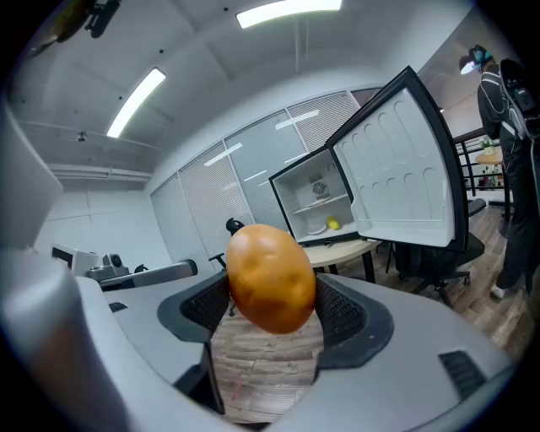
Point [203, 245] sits 208 centimeters from the camera.
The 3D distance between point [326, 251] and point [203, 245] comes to 212 centimeters.
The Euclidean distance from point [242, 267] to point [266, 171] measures 177 centimeters.
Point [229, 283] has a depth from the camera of 8 centimeters.
